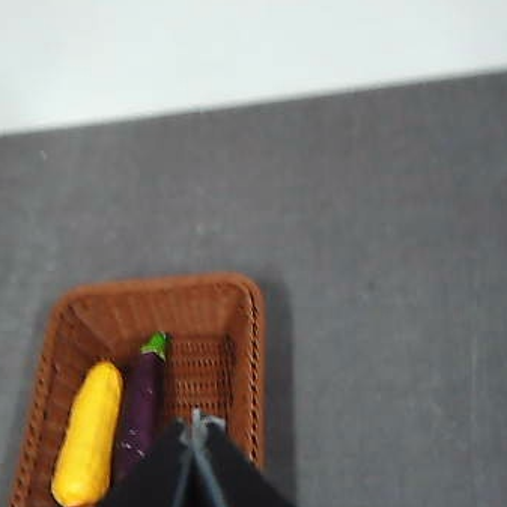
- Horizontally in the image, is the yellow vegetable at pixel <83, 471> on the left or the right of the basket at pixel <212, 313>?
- left
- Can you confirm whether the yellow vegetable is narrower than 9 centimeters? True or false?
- true
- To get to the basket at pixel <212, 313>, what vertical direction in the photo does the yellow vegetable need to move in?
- up
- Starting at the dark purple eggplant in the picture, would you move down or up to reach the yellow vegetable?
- down
